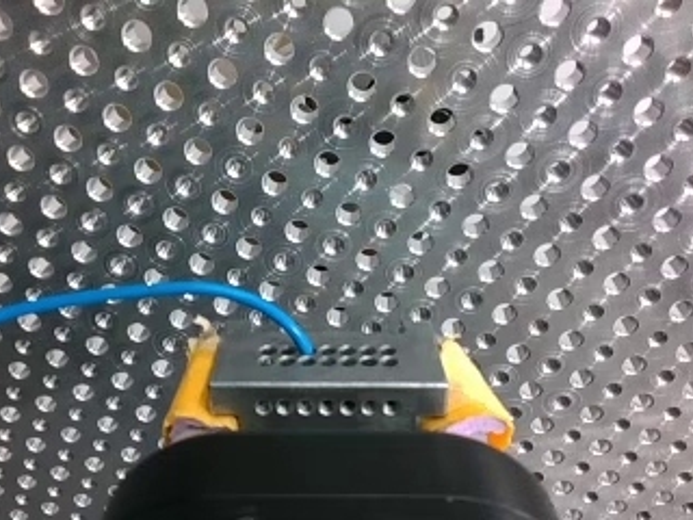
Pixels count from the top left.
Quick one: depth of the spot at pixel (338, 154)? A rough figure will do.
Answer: 0.22 meters
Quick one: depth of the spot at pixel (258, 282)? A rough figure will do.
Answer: 0.25 meters
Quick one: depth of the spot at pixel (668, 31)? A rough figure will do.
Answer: 0.20 meters
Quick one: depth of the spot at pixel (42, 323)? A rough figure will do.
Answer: 0.26 meters
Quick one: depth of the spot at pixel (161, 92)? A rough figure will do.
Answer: 0.21 meters
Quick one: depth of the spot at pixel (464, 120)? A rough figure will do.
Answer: 0.21 meters
